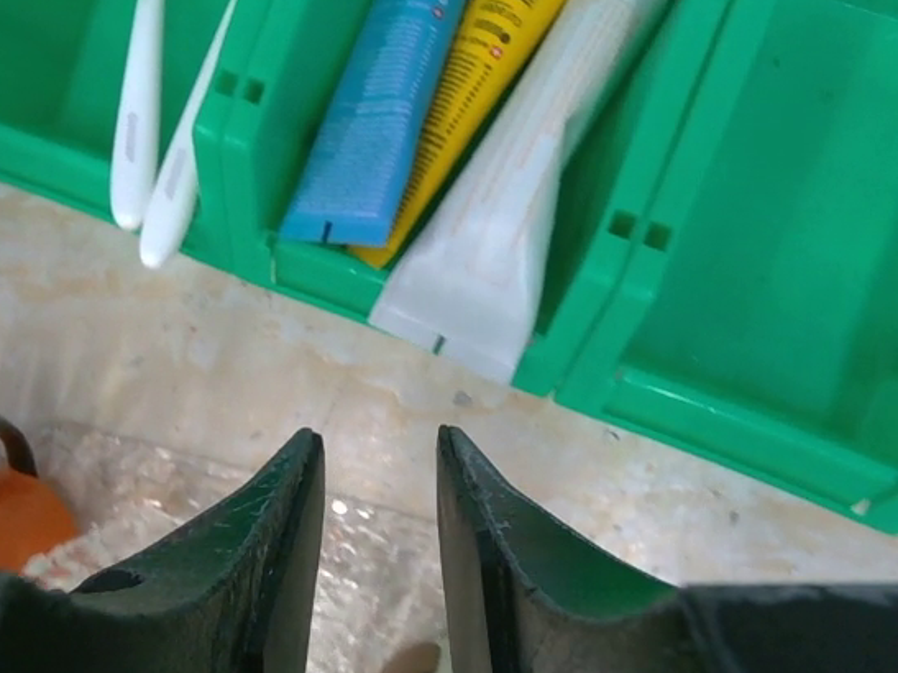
Question: Would a gripper starting at the left edge of the image have more or less risk of hitting the green plastic compartmented bin at pixel <816, 311> than one at the right edge?
Answer: less

Question: Which half of the frame is the worse place to drop a tool that must not touch the part of the green plastic compartmented bin at pixel <816, 311>, left or right?
Answer: right

